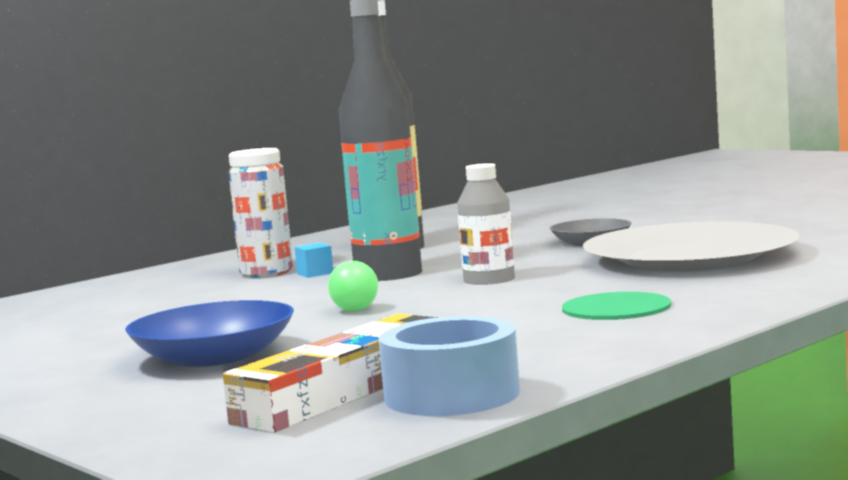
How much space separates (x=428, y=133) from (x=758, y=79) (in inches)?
125.86

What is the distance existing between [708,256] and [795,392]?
1694 mm

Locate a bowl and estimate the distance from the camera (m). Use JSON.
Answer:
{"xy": [587, 225], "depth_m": 1.598}

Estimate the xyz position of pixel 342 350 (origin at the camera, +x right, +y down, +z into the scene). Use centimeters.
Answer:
(-6.0, 8.2, 98.0)

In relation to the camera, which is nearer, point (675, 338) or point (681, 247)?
point (675, 338)

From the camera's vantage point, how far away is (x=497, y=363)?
3.067 feet

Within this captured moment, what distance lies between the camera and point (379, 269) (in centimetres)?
143.4

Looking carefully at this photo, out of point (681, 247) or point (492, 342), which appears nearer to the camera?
point (492, 342)

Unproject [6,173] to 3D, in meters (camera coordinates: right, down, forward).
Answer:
(-0.478, -0.076, 1.521)

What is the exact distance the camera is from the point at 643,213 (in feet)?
5.732

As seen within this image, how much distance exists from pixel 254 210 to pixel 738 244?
537mm

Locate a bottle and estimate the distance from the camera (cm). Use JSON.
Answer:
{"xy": [378, 157], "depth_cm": 141.4}

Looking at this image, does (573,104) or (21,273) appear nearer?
(21,273)

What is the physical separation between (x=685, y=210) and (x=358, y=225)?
1.691 feet

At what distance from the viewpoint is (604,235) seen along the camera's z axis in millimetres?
1487

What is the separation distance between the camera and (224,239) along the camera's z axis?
5.657 feet

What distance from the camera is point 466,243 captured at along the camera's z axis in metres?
1.372

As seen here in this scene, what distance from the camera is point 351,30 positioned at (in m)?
1.841

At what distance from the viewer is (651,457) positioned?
7.713 feet
